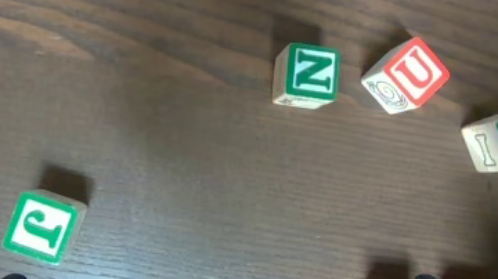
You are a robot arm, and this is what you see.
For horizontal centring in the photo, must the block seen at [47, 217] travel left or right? right
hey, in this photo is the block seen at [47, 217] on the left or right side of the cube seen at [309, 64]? left
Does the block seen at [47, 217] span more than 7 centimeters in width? No
